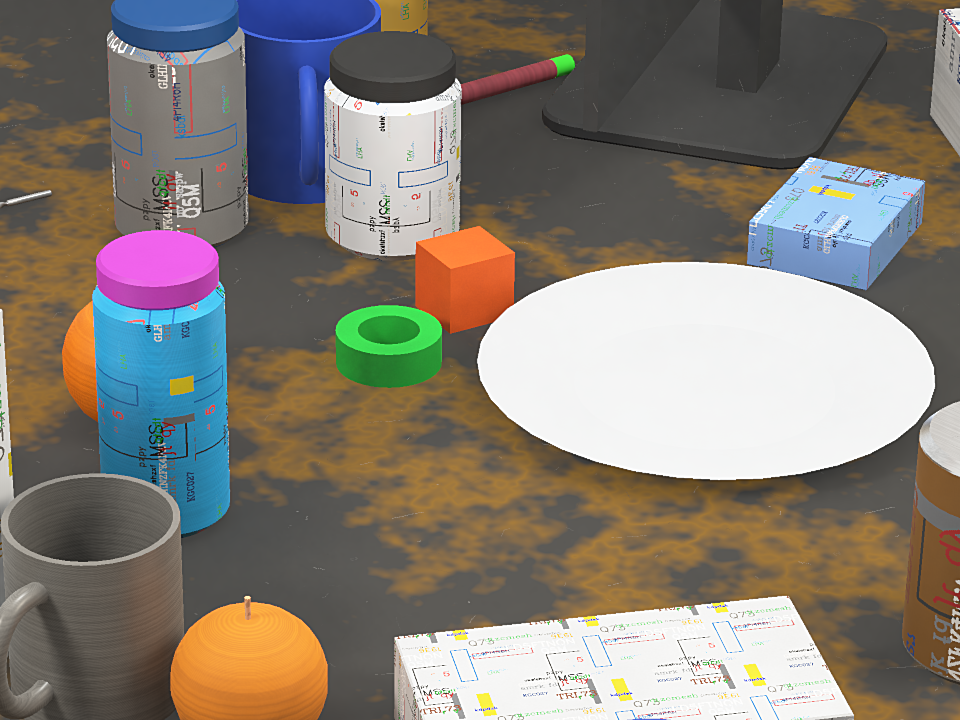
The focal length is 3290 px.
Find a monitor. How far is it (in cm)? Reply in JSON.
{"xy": [715, 79], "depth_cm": 200.2}
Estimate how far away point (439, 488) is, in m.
1.586
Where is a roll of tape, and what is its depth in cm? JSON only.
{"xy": [388, 346], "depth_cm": 167.3}
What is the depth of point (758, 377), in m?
1.681
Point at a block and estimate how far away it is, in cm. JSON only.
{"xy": [464, 278], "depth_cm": 171.6}
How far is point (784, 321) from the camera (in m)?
1.727
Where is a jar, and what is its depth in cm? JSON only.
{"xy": [178, 117], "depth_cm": 176.1}
